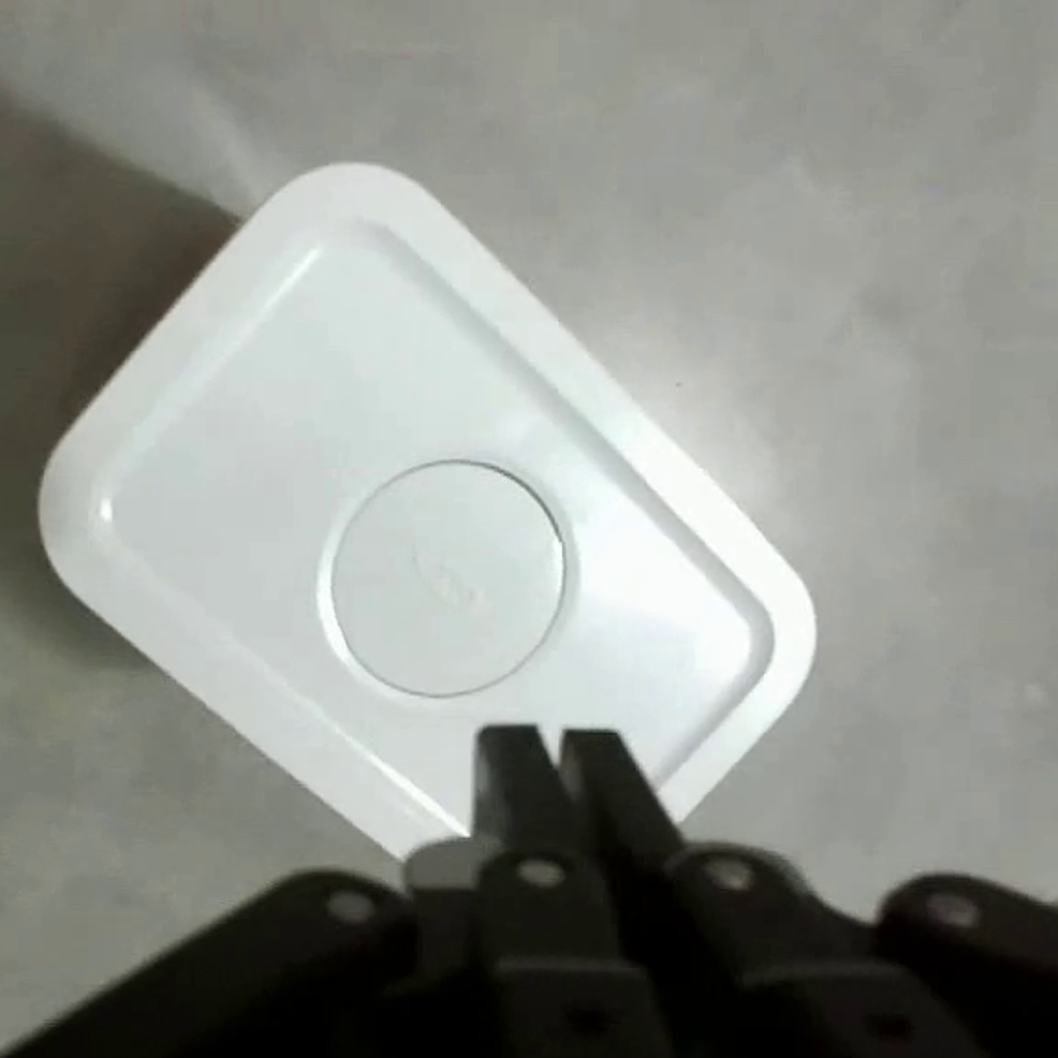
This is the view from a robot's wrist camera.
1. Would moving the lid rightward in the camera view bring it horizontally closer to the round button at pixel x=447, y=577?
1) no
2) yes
2) yes
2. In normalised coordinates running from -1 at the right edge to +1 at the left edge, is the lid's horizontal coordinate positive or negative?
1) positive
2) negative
1) positive
